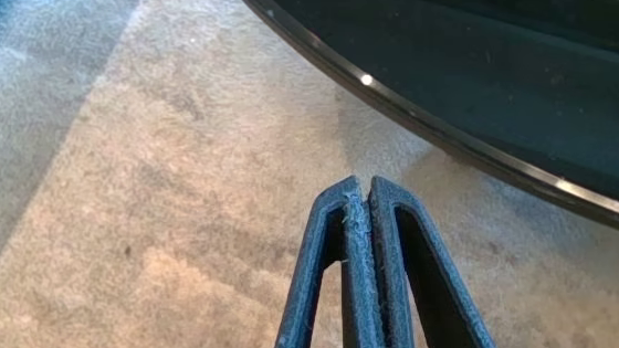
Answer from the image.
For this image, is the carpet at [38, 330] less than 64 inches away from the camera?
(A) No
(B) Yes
B
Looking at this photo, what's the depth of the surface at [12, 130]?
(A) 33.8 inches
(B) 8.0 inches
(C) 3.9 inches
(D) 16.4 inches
A
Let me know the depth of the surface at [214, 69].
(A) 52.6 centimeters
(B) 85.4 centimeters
B
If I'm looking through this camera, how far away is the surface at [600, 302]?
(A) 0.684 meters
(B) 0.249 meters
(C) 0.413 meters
A
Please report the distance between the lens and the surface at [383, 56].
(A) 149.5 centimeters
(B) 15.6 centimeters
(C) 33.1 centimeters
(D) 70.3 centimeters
C
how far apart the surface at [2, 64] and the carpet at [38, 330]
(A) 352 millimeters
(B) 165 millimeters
A
